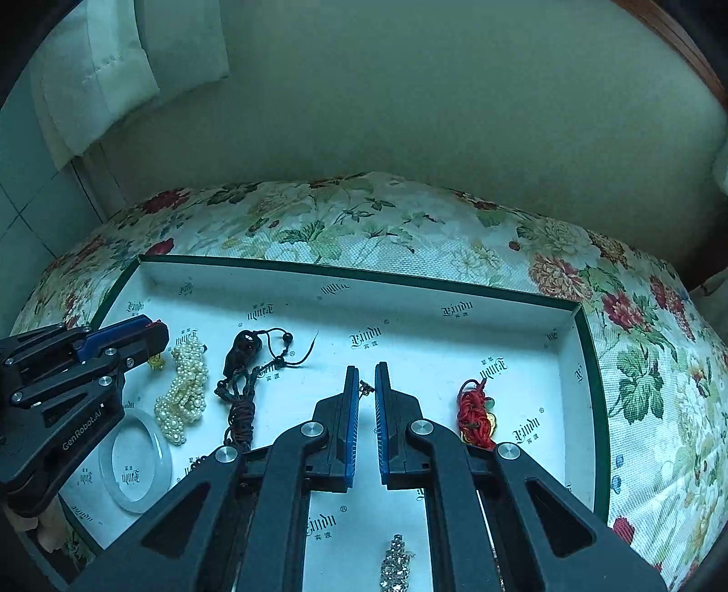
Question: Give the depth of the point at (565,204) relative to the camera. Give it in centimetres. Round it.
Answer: 32

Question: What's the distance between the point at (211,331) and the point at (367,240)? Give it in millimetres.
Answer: 137

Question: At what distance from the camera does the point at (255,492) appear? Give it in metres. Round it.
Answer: 0.06

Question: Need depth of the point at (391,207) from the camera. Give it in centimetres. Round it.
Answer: 25

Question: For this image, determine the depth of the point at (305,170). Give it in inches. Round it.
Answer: 14

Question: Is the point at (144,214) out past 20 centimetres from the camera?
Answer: Yes.

